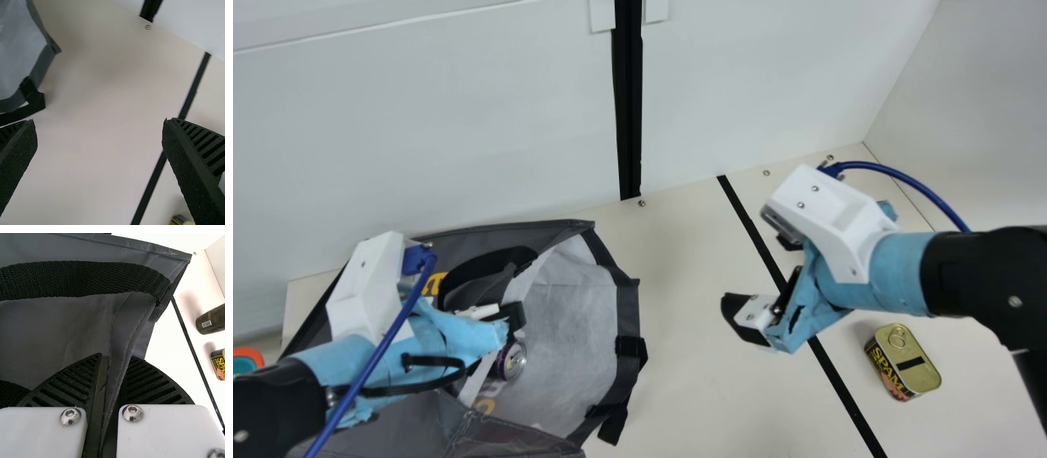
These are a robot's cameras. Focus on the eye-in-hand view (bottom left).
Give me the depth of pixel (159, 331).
49.0 centimeters.
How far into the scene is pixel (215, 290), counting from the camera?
67.7 centimeters.
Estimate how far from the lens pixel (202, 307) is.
61.0 centimeters.
